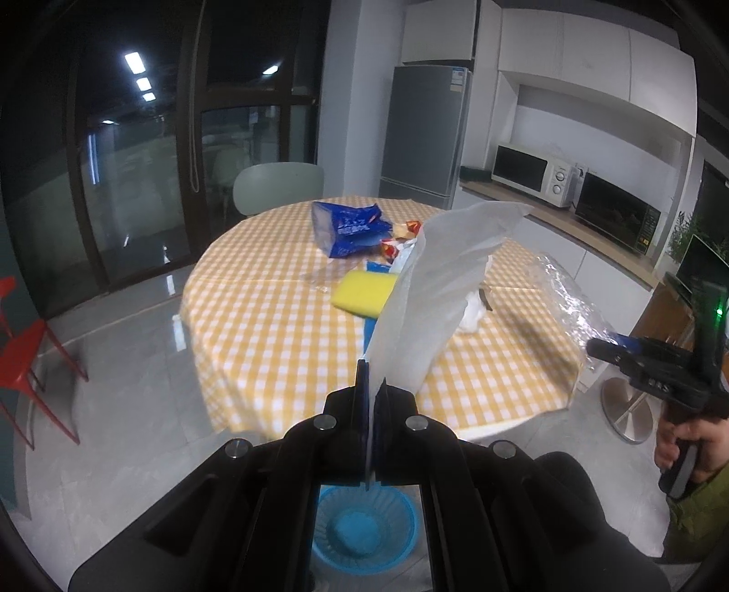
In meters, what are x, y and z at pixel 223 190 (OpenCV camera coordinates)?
(-1.061, -0.803, 1.722)

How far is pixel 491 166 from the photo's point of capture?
1427 millimetres

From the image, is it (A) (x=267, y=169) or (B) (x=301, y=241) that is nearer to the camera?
(B) (x=301, y=241)

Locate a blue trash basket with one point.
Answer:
(364, 527)

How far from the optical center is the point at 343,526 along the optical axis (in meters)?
0.659

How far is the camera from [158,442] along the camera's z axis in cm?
74.7

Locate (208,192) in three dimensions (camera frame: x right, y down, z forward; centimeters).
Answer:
(-114.7, -77.3, 165.4)

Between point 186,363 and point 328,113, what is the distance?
70.87 inches

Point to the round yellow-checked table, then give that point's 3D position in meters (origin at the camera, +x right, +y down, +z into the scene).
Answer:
(274,327), at (-0.119, 0.034, 0.337)

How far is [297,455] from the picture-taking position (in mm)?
64

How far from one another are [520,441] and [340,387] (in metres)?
1.051

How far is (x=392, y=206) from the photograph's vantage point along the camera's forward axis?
0.801m

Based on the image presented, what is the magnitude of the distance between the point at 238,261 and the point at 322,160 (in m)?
1.703

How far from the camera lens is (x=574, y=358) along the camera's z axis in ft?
1.095

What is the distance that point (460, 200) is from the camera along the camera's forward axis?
144.3 centimetres

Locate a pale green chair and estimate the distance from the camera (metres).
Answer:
(274,187), 1.229 metres

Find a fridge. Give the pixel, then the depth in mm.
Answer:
(423,132), 1333 mm

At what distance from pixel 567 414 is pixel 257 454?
147.7 cm

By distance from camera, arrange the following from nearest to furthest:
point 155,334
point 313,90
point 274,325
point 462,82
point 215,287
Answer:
point 274,325 < point 215,287 < point 462,82 < point 155,334 < point 313,90

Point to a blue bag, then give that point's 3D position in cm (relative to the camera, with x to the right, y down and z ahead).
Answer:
[351,227], at (-3.0, -12.3, 45.8)

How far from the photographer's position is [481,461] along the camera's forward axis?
6.4 cm

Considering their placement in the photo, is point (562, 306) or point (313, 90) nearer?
point (562, 306)

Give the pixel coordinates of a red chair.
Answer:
(26, 345)
